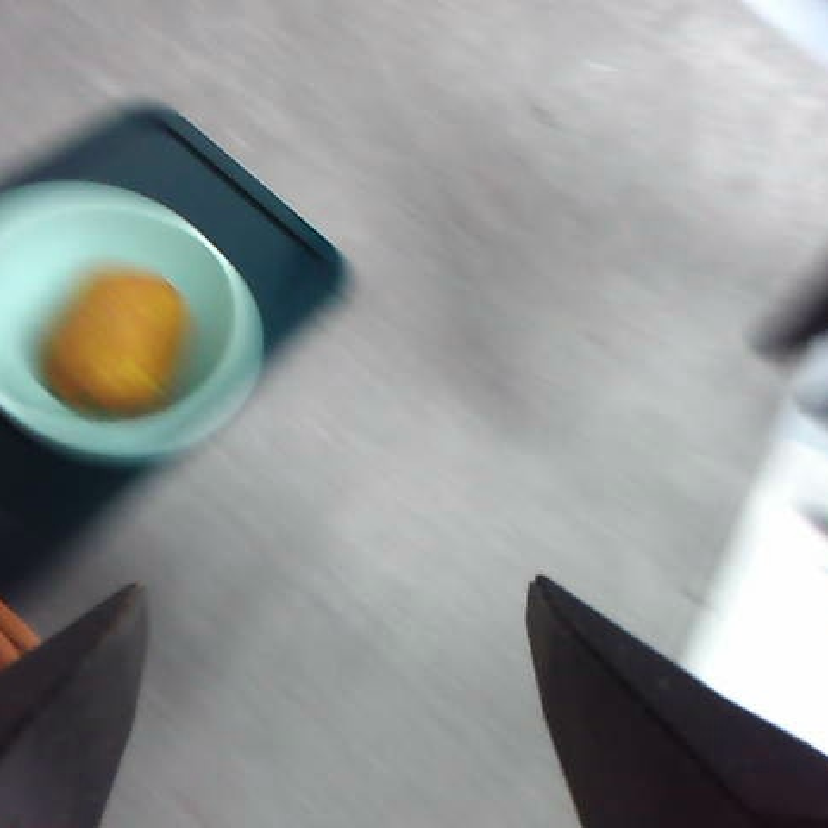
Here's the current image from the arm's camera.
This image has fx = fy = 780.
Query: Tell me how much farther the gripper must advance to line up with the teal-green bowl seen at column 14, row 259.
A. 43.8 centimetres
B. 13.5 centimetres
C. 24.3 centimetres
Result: C
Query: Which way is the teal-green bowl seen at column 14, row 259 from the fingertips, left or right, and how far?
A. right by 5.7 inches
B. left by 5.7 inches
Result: B
